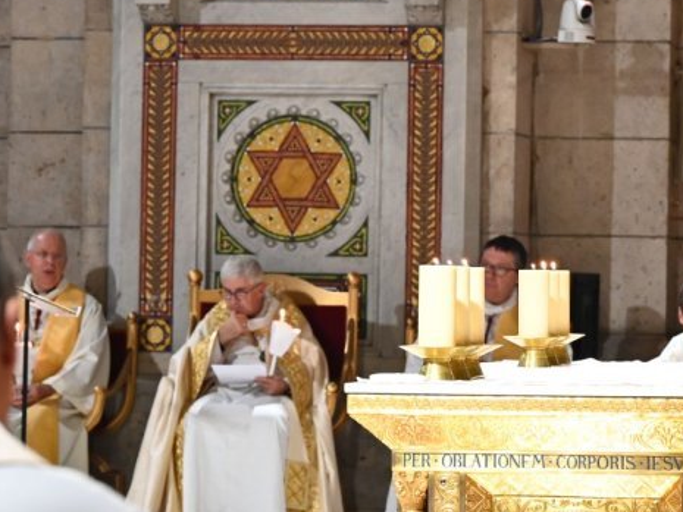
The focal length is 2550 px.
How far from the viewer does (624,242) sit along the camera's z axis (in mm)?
11672

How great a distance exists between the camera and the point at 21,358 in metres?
10.0

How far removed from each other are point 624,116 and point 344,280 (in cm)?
157

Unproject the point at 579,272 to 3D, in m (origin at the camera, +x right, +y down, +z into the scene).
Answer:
(1.09, 0.07, 11.65)

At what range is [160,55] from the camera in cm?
1138

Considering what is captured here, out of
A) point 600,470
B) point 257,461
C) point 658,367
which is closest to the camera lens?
point 600,470

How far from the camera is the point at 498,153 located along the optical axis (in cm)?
1129

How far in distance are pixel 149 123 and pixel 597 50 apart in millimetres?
2102

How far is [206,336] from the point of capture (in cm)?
1074

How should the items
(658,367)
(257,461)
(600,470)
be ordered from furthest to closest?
(257,461) → (658,367) → (600,470)

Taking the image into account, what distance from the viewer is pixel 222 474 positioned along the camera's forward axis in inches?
415

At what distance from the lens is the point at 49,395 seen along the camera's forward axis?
36.1 ft

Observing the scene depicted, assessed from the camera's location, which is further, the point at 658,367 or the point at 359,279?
the point at 359,279

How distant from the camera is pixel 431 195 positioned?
11.2m

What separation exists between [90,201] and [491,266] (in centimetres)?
207

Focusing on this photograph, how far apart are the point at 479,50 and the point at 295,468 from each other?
205 centimetres

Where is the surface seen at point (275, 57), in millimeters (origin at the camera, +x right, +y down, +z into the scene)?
(-293, -880, 11288)

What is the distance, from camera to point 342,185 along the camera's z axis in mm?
11256

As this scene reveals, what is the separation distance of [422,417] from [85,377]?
5.76 meters

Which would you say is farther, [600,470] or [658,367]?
[658,367]

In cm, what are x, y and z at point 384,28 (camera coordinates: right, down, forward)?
(19, -100, 1122)

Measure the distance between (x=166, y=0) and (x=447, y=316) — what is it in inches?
225
